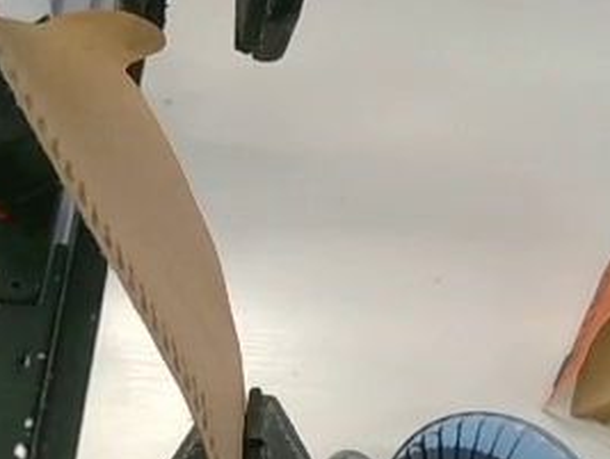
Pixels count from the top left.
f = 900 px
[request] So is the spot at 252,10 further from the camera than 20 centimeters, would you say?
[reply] No
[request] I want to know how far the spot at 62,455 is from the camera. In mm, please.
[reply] Approximately 516 millimeters.
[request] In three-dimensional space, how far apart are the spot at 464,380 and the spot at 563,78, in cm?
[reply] That's roughly 28 centimeters.
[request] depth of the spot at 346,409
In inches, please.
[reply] The spot at 346,409 sits about 21 inches away.
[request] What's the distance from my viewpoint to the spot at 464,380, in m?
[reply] Roughly 0.56 meters from the viewpoint.
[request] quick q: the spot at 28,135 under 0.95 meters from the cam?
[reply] Yes
